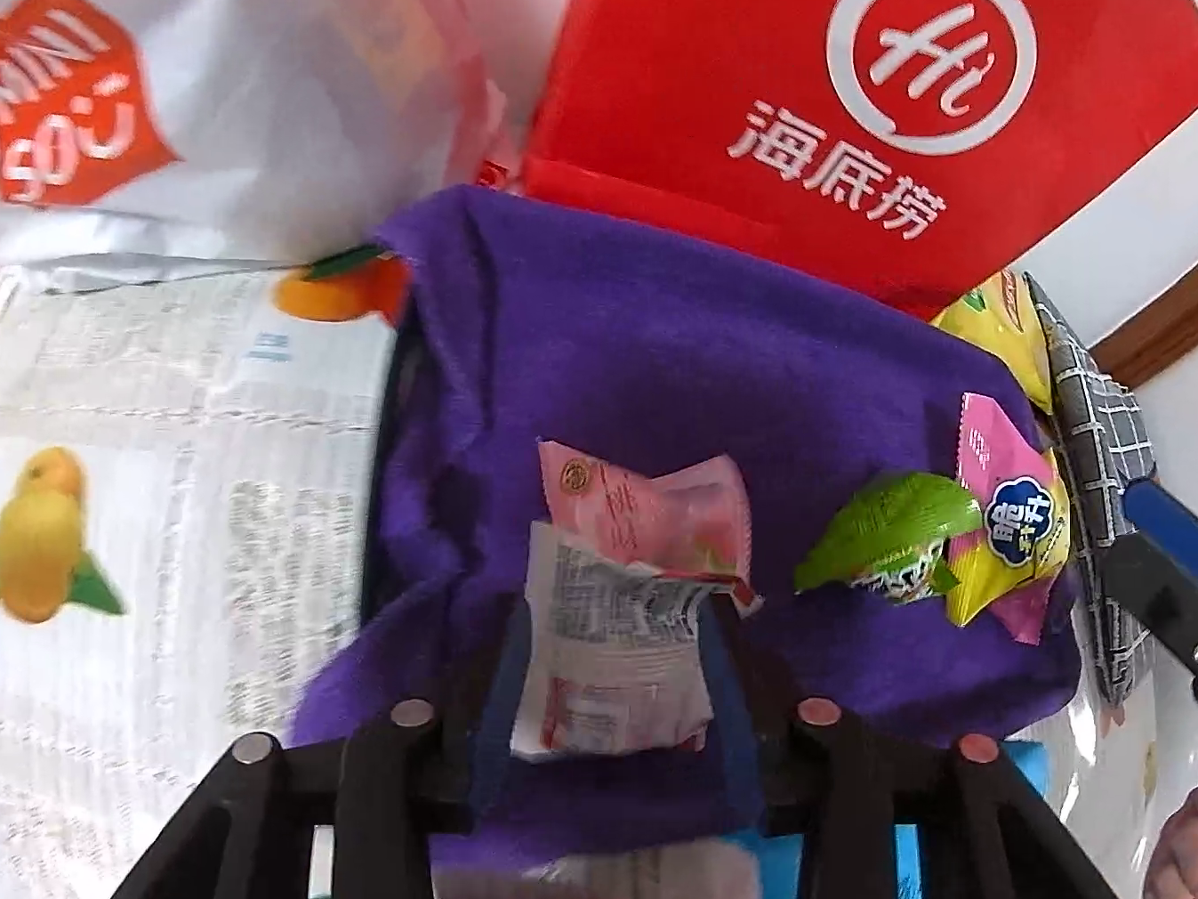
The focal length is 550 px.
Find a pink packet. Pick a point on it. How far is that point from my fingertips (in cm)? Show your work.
Where the fingertips would meet: at (613, 612), depth: about 13.1 cm
Pink packet: at (650, 501), depth: about 15.7 cm
Forward = object depth - fingertip depth = 15.7 - 13.1 = 2.6 cm
Right of the fingertips: about 1.1 cm
Down from the fingertips: about -2.6 cm
Straight-line distance = sqrt(forward^2 + right^2 + down^2) = sqrt(2.6^2 + 1.1^2 + (-2.6)^2) = 3.8 cm
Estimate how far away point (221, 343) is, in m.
0.159
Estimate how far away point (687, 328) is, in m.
0.226
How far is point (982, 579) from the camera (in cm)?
20.5
